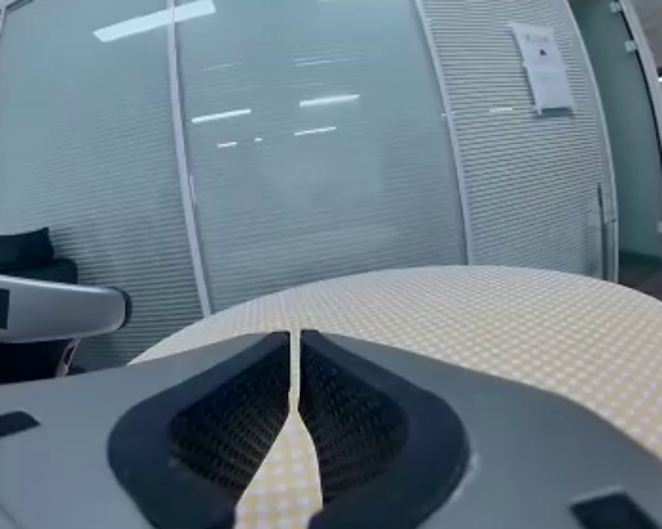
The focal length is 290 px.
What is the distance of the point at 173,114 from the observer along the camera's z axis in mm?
875

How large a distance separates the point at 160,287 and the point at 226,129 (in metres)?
0.662

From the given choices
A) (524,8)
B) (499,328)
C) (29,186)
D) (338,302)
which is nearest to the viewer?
(499,328)

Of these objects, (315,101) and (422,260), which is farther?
(422,260)

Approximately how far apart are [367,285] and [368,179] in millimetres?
441

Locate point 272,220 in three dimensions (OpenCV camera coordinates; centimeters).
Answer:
(-21.4, -15.6, 102.6)

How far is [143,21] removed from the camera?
75.3 centimetres

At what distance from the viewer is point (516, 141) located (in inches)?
43.74

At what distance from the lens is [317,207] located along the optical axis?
3.419ft

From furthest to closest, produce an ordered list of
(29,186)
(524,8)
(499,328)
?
(524,8) → (29,186) → (499,328)

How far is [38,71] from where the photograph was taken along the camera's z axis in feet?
2.301

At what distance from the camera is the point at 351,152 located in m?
1.017

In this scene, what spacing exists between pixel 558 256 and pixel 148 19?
85.50 inches

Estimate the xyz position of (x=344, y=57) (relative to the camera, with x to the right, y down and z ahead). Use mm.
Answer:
(72, -795, 931)

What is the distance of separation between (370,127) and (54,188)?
1.348 meters

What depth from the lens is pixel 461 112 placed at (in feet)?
3.433

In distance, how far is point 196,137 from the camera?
0.914 m

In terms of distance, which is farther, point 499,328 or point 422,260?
point 422,260

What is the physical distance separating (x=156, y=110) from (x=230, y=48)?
388mm

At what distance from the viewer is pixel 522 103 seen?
1082mm

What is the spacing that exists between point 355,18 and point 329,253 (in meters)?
0.975

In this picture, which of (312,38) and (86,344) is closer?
(312,38)

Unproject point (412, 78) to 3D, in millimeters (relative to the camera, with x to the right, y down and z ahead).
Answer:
(354, -729, 989)
